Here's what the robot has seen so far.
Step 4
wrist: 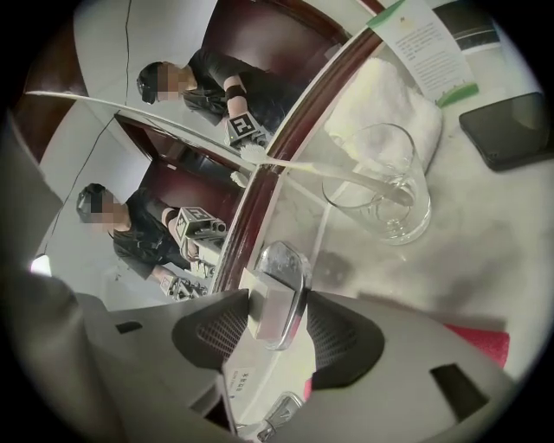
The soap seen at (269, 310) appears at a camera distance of 3.9 in.
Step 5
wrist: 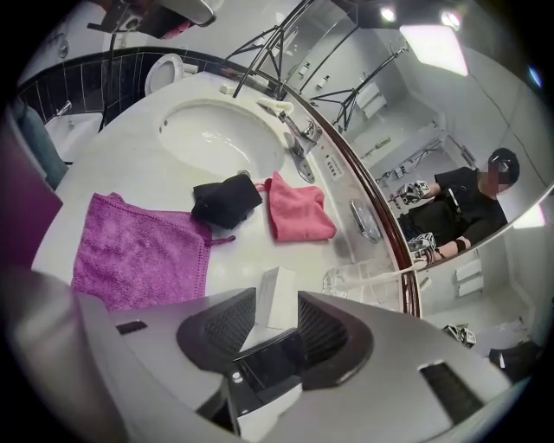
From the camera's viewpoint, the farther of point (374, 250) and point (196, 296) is point (374, 250).
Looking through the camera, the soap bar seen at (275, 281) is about 5.4 in away.
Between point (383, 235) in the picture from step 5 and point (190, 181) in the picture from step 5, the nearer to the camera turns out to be point (190, 181) in the picture from step 5.
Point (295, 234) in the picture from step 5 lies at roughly 8.6 in from the camera.
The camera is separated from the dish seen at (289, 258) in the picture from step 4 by 5.1 in.
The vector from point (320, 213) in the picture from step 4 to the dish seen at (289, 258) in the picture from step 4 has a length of 4.4 in.
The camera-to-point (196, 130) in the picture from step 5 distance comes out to 12.8 in.
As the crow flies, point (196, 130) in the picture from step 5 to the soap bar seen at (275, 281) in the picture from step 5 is 19.5 in.
